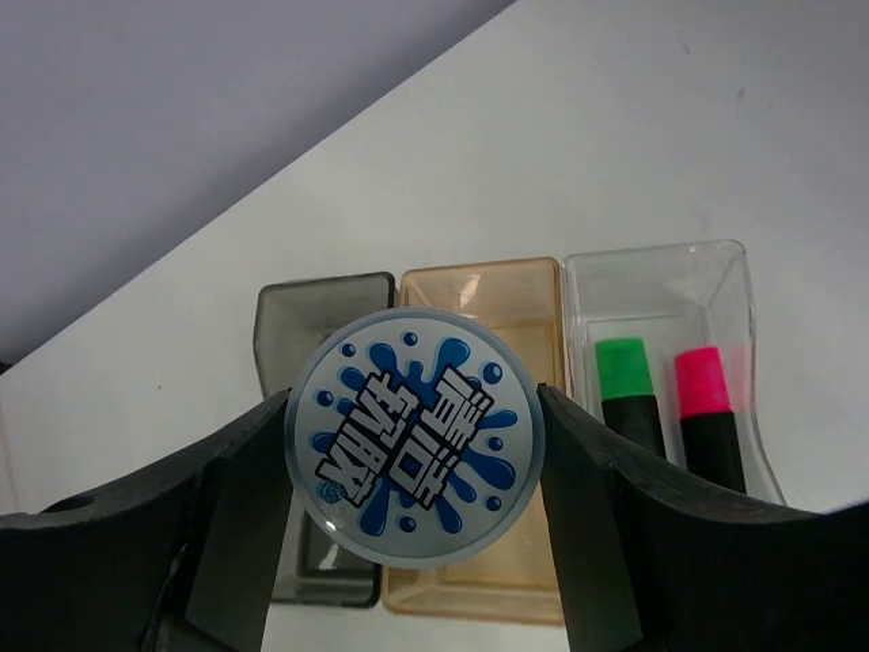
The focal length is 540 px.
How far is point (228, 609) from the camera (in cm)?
9.3
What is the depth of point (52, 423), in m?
0.385
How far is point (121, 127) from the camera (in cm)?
34.7
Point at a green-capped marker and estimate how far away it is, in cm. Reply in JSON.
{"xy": [629, 404], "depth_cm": 26.8}
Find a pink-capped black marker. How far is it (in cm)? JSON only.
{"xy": [708, 420], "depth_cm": 25.2}
